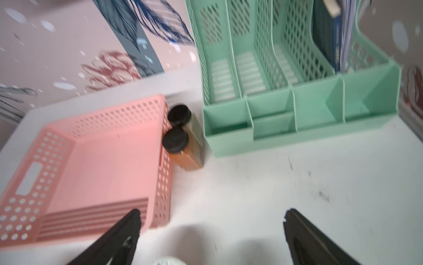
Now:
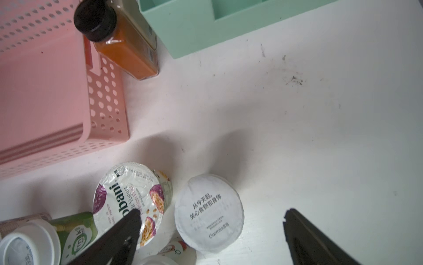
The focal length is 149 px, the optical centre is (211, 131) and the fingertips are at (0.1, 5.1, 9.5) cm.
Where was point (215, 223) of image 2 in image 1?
out of view
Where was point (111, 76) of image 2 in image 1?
[167, 167]
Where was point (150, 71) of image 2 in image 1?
[197, 167]
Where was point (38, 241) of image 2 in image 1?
out of view
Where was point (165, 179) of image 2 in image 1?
out of view
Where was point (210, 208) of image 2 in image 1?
out of view
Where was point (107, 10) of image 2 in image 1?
[184, 135]
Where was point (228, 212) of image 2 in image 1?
out of view
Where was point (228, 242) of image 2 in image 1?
out of view
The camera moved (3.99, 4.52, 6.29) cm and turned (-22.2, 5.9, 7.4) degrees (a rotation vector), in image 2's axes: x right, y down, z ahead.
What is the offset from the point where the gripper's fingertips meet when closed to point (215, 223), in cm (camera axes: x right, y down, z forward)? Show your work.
In image 1: out of view, so can't triangulate
Estimated depth: about 14.3 cm
Right of the camera: about 0.3 cm
Down from the camera: about 8.2 cm
Offset = (right, down, depth) - fingertips = (0.3, 8.2, 14.3) - (0.1, 5.1, 9.5) = (0.2, 3.1, 4.8) cm
Between the fingers? no
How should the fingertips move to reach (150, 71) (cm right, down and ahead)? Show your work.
In image 1: (197, 167)
Lens distortion: small, but non-square pixels can throw off triangulation
Estimated depth: about 24.3 cm
Right of the camera: about -10.0 cm
Down from the camera: about -9.1 cm
Offset = (right, down, depth) - fingertips = (-10.0, -9.1, 24.3) - (0.1, 5.1, 9.5) = (-10.1, -14.2, 14.8) cm
Between the fingers? no
